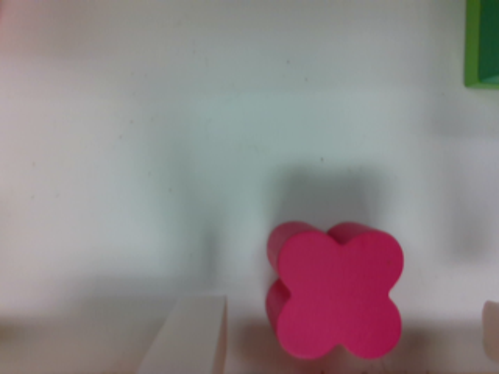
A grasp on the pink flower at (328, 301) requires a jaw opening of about 4 cm.
